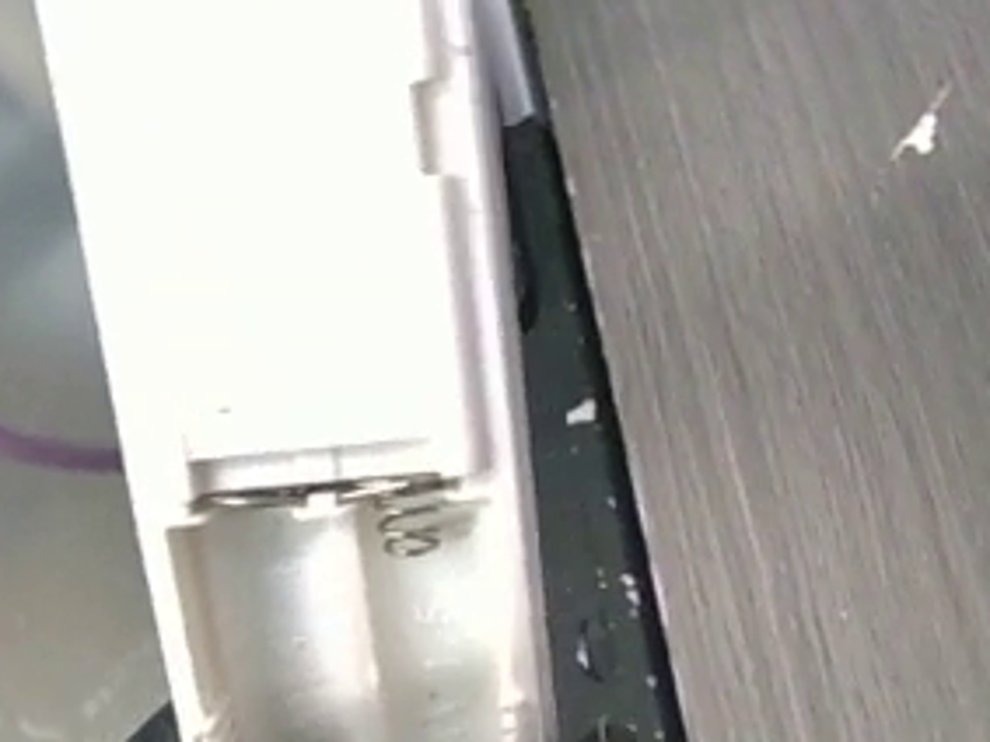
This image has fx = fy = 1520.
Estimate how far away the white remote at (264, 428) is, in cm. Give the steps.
Real size ≈ 3.0 cm
Edge pixels: (124, 454), (519, 382)
Size in the image = √((519 − 124)² + (454 − 382)²) = 402 px
Depth = focal length × real size / size in the image = 1520 × 3.0 / 402 = 11.3 cm
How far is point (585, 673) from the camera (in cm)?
41.0
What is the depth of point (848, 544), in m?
0.381
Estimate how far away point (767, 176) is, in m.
0.420
